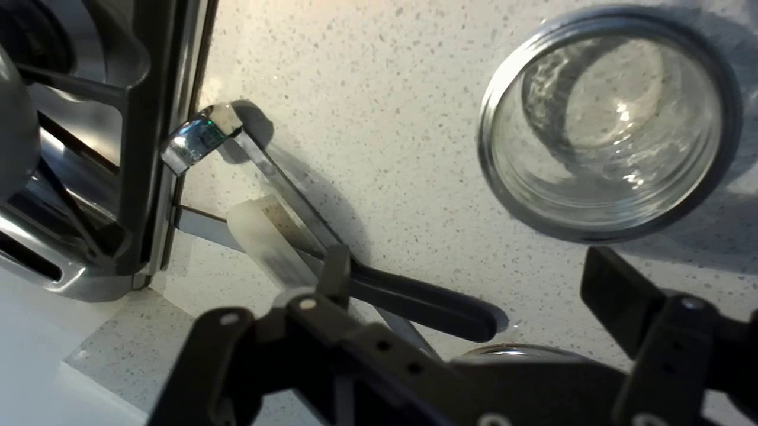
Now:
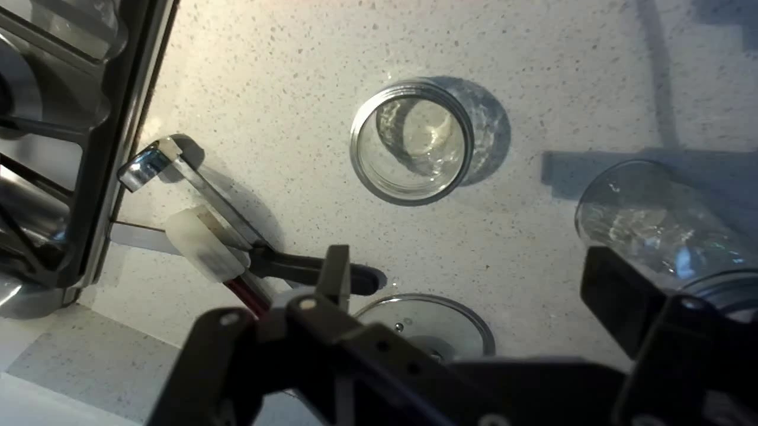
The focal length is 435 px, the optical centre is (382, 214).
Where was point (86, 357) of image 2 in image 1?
[148, 352]
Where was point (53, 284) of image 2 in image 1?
[112, 272]
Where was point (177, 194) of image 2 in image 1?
[243, 178]
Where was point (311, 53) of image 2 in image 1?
out of view
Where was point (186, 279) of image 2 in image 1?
[255, 281]
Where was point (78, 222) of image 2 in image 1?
[130, 205]
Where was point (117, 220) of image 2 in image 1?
[180, 203]
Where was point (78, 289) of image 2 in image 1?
[146, 274]
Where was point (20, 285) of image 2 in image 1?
[84, 267]
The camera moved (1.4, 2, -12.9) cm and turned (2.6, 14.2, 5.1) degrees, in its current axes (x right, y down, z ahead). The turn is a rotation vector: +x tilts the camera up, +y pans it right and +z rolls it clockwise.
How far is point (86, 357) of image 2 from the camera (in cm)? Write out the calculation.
Match in image 1: (148, 352)
Lens distortion: small
Without the rotation = (148, 352) rotated by (-2.6, -14.2, -5.1) degrees = (-4, 433)
Disparity in x = -4 - 86 = -90 px
Pixels from centre = -4 - 382 = -386 px
Depth = (focal length * move right - pixels from centre * move ahead) / disparity = (435 * 1.4 - (-386) * (-12.9)) / (-90) = (609 - 4979.4) / (-90) = -4370.4 / (-90) = 48.6 cm
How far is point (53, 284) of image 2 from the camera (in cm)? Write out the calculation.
Match in image 1: (112, 272)
Lens distortion: small
Without the rotation = (112, 272) rotated by (-2.6, -14.2, -5.1) degrees = (-63, 343)
Disparity in x = -63 - 53 = -116 px
Pixels from centre = -63 - 382 = -445 px
Depth = (focal length * move right - pixels from centre * move ahead) / disparity = (435 * 1.4 - (-445) * (-12.9)) / (-116) = (609 - 5740.5) / (-116) = -5131.5 / (-116) = 44.2 cm
